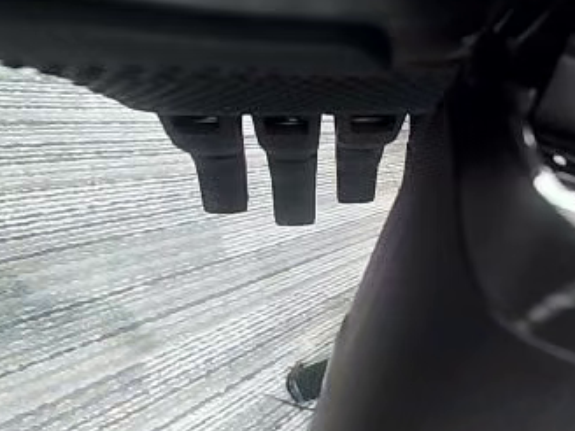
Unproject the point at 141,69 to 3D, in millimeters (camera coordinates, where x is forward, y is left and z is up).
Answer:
(69, 19, 19)

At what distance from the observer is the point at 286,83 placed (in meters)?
0.079

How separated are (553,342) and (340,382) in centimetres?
4.0

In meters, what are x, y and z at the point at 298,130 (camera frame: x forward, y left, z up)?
(0.121, -0.003, 0.020)

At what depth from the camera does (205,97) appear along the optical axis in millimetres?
86

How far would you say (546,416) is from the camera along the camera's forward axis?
60mm

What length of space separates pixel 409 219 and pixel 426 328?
1.4cm

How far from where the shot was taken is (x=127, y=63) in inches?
2.64

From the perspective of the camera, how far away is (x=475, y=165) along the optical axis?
0.190 feet

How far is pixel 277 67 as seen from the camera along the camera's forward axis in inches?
2.55

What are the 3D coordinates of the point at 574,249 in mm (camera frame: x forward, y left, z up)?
(51, -29, -4)

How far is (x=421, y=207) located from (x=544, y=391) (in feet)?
0.082

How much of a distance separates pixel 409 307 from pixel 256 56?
0.120 feet

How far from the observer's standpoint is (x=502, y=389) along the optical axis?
0.200 feet

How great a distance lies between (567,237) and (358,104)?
0.139 ft

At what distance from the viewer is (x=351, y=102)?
0.084 meters

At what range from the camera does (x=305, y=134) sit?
0.406ft
